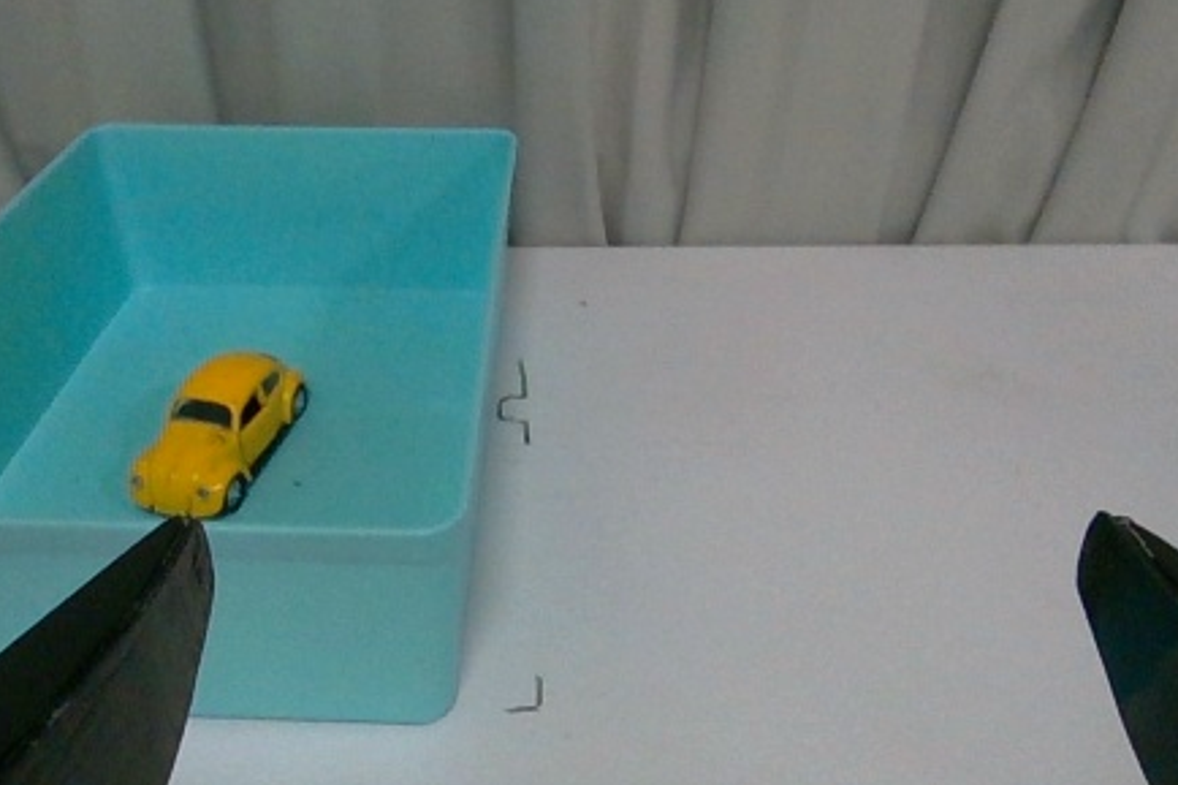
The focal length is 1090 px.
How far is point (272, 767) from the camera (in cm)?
37.4
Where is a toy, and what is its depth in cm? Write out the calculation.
Pixel: (240, 403)
Opposite edges: (171, 407), (259, 465)
Apparent span = sqrt((259 - 171)^2 + (465 - 407)^2) = 105 px
Physical span: about 4.5 cm
Depth = focal length * physical span / apparent span = 1090 * 4.5 / 105 = 46.7 cm
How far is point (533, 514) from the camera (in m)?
0.485
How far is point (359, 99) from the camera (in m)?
0.607
